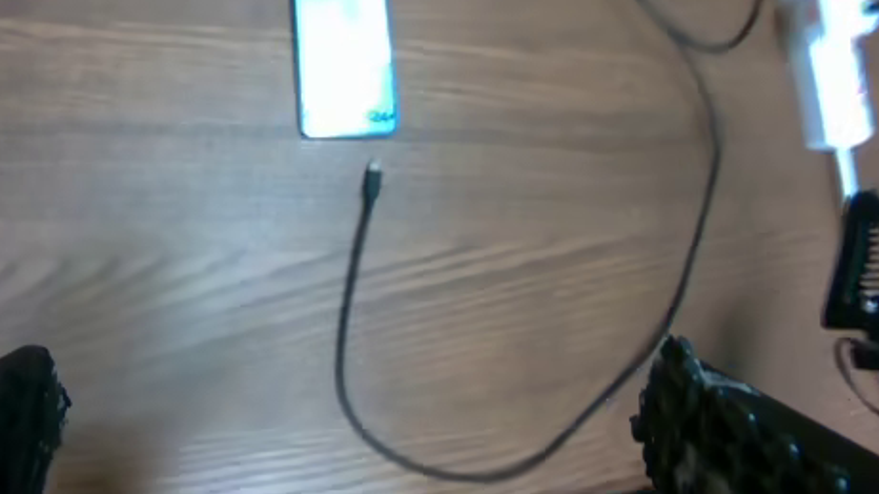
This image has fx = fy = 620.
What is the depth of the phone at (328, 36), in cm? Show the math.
True size ≈ 7.3 cm
Edge pixels: (296, 38), (389, 33)
Size in the image = √((389 - 296)² + (38 - 33)²) = 93 px
Distance from the camera = focal length · true size / size in the image = 620 · 7.3 / 93 = 48.7 cm
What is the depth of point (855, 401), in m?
0.586
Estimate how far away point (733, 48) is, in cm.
59.8
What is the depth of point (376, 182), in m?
0.466
